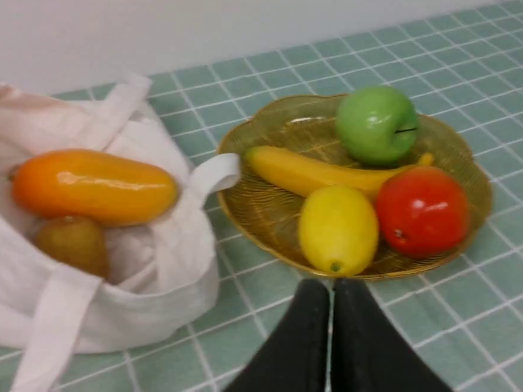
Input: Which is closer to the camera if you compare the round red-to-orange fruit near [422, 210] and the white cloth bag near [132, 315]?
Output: The white cloth bag.
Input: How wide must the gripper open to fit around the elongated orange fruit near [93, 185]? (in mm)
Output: 50 mm.
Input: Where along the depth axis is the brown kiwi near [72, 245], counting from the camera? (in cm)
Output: 37.5 cm.
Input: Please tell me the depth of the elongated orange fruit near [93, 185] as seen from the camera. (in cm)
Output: 39.0 cm.
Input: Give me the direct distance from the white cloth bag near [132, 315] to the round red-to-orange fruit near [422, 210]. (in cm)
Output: 21.9 cm.
